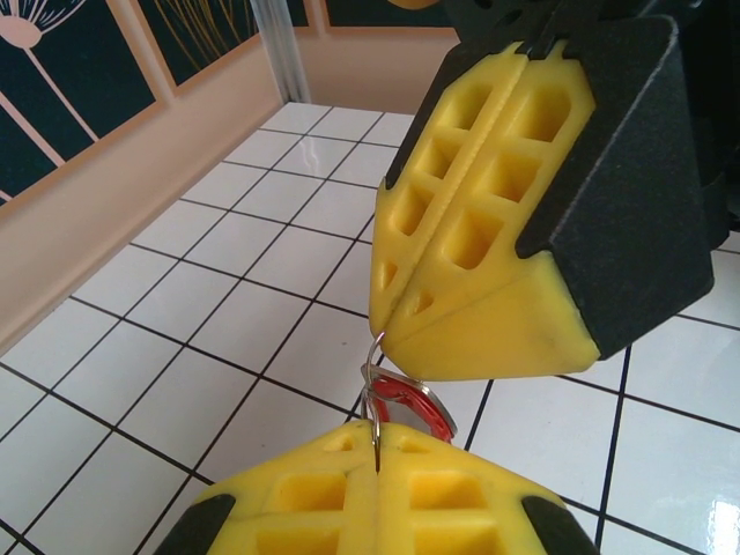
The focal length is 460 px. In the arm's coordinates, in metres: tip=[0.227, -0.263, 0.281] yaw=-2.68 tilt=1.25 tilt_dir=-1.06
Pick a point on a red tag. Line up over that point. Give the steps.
Red tag: at (421, 406)
Going straight down, the gripper lands: below the picture
Gap right in the picture ≈ 0.010 m
Gap up in the picture ≈ 0.011 m
Picture right, in the arm's axes = (cos(yaw), sin(yaw)) = (cos(-2.68), sin(-2.68)) = (-0.895, -0.445)
Picture up, in the arm's axes = (-sin(yaw), cos(yaw)) = (0.445, -0.895)
Move = gap right · picture right + gap up · picture up = 0.010 · (-0.895, -0.445) + 0.011 · (0.445, -0.895) = (-0.004, -0.014) m
New position = tip + move = (0.227, -0.263) + (-0.004, -0.014) = (0.223, -0.277) m
Length of the move = √((-0.004)² + (-0.014)²) = 0.015 m
Lined up to begin with (within 0.02 m)? 0.015 < 0.02, so yes
